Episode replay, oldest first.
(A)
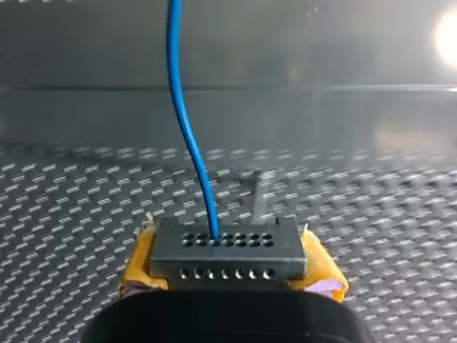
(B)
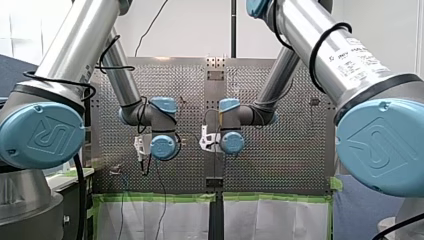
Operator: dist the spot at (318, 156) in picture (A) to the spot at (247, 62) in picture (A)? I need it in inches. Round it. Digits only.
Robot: 4
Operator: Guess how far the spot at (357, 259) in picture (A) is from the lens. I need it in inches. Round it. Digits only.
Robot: 15
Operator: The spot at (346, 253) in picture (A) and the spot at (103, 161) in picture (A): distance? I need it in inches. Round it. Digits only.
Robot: 9
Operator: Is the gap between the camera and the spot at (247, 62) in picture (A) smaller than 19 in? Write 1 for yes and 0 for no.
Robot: 1
